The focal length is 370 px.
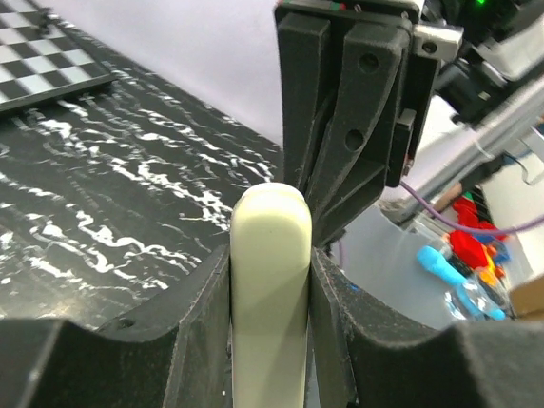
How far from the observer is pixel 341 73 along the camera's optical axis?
15.1 cm

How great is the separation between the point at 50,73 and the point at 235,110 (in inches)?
13.67

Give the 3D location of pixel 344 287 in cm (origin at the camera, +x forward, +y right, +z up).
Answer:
(9.8, 1.9, -2.2)

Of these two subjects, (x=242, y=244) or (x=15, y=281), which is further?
(x=15, y=281)

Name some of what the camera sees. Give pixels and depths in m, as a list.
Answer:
- pale cover (269, 293): 0.129 m

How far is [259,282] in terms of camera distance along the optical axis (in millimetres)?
128

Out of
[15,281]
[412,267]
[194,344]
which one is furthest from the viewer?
[412,267]

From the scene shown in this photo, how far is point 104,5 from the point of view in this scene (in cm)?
73.2

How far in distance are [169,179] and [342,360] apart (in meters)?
0.581

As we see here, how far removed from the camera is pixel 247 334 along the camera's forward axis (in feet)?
0.440

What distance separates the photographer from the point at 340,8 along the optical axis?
0.507 feet

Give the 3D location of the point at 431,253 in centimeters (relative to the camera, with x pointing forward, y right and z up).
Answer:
(80.5, 34.8, -10.8)

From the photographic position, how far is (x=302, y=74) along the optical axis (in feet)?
0.529

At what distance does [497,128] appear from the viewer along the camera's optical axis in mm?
697

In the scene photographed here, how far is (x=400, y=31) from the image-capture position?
141 mm

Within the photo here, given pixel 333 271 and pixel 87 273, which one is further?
pixel 87 273

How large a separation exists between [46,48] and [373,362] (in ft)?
2.480

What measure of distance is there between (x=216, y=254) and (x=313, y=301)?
38mm
